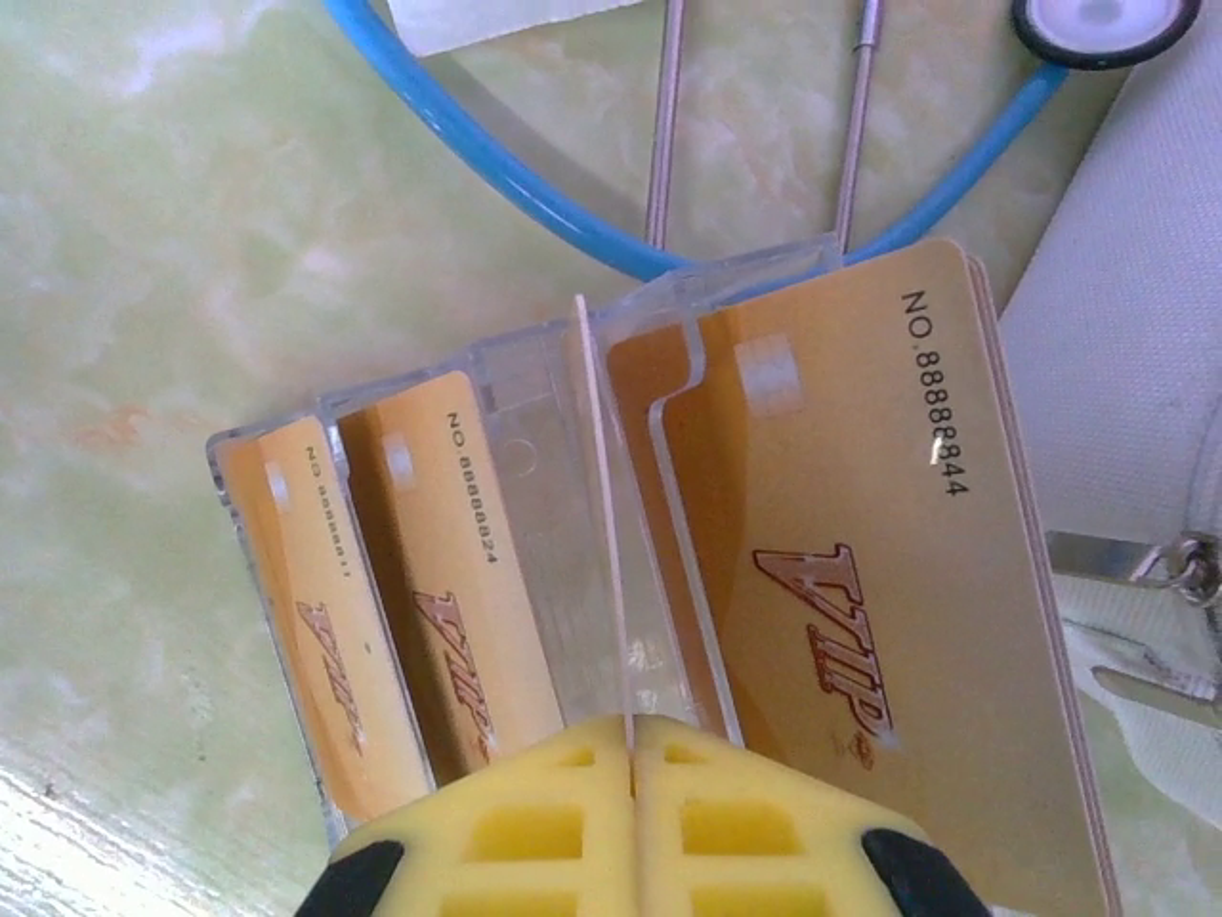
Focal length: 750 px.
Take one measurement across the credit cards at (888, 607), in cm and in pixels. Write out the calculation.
Physical span ≈ 4.7 cm
Opposite edges: (718, 645), (1046, 573)
Apparent span = √((1046 - 718)² + (645 - 573)²) = 336 px
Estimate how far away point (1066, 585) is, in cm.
15.4
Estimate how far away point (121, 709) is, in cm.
16.5
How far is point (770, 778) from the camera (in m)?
0.073
